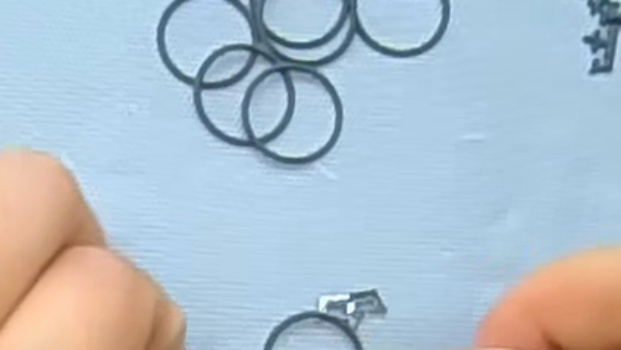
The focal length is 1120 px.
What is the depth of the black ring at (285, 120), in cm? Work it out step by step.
Opposite edges: (240, 114), (344, 115)
Real span ≈ 2.1 cm
Span in the image = sqrt((344 - 240)^2 + (115 - 114)^2) = 104 px
Distance from the camera = focal length * real span / span in the image = 1120 * 2.1 / 104 = 22.6 cm
